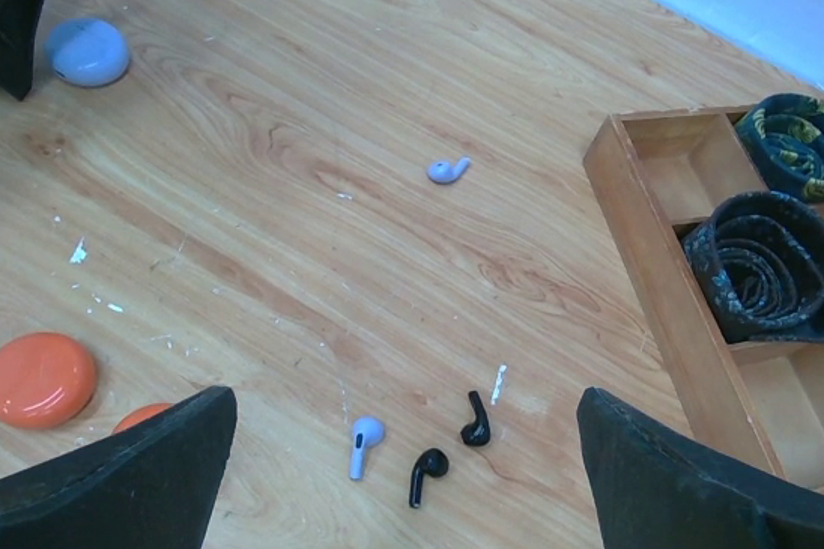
Should a rope on the round orange disc at (38, 382) be pulled leftwards to centre it in the frame? Answer: No
Once the picture is given a quarter turn to the left, is the black earbud at (432, 462) positioned higher or lower than the round orange disc at (38, 382)? Answer: Higher
